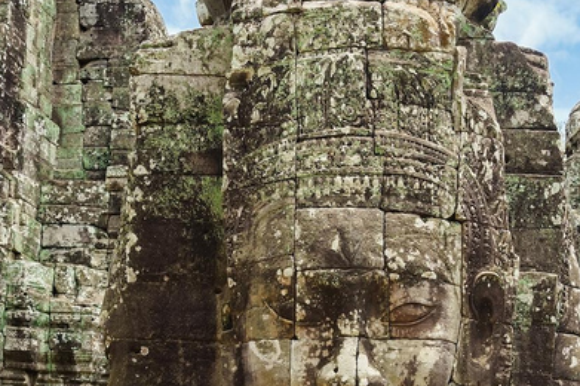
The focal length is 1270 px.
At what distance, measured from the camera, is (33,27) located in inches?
605

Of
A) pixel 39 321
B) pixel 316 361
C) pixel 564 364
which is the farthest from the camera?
pixel 39 321

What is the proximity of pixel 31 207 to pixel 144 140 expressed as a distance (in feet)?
27.0

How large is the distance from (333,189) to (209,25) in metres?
2.02

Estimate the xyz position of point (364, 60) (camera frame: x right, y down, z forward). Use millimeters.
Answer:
(382, -683, 6533)

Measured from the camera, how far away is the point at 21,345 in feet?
46.6

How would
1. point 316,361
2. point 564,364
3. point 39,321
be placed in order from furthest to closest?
point 39,321
point 564,364
point 316,361

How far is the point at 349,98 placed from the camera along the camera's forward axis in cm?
645

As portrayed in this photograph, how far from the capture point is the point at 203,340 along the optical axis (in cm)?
695

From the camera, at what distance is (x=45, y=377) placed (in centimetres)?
1459

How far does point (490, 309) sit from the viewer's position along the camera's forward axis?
6590 millimetres

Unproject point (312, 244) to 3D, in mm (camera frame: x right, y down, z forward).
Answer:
(110, 253, 6270)

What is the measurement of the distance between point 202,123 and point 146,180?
0.45 m

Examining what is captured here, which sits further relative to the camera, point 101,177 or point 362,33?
point 101,177

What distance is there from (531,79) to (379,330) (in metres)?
2.30

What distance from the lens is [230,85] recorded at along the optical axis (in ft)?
22.5

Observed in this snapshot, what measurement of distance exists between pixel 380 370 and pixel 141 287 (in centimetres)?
154

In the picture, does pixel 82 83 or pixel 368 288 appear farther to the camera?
pixel 82 83

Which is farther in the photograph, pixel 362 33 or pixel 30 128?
pixel 30 128

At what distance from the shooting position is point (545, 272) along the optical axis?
291 inches

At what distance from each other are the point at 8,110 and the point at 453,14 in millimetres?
8870

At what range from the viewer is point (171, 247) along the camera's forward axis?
7029mm

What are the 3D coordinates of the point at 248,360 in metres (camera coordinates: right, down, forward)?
(-0.21, 0.84, 6.41)
